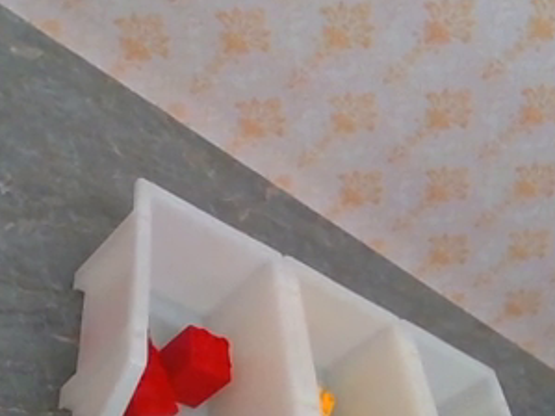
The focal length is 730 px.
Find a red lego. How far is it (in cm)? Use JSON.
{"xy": [197, 361], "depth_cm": 44.5}
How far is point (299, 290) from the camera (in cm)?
49.5
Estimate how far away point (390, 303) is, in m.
0.75
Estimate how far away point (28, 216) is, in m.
0.49
